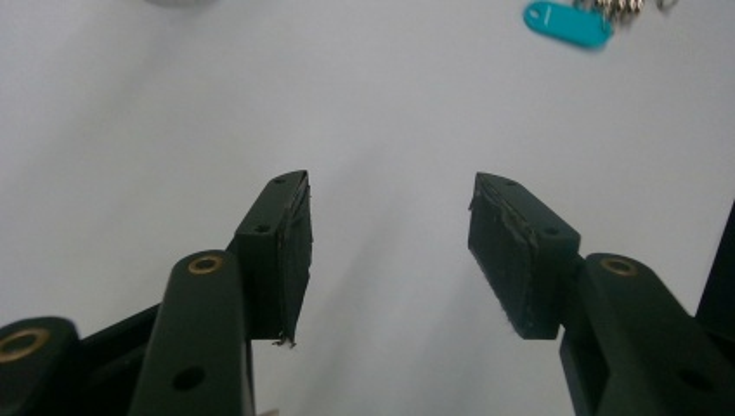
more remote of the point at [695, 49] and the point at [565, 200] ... The point at [695, 49]
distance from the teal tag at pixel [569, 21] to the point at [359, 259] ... 0.173 m
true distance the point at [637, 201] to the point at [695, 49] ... 0.106 m
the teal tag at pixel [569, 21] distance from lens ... 0.205 m
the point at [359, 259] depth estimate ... 0.167 m
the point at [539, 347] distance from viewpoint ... 0.163 m
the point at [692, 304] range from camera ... 0.173 m
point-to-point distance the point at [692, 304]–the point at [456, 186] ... 0.121 m
